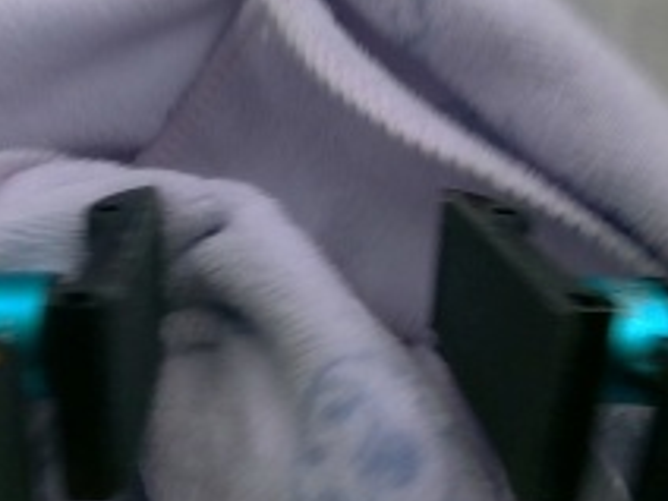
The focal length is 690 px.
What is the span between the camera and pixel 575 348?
0.249ft

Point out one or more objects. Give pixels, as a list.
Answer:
- towel [322,86]

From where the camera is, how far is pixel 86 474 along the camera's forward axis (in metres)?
0.07

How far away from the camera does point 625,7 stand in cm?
22.7

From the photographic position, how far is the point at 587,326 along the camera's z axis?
0.08m

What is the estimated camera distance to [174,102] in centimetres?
13.7

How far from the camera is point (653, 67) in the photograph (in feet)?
0.71

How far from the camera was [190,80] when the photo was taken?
0.441 feet

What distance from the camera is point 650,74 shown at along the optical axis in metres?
0.21
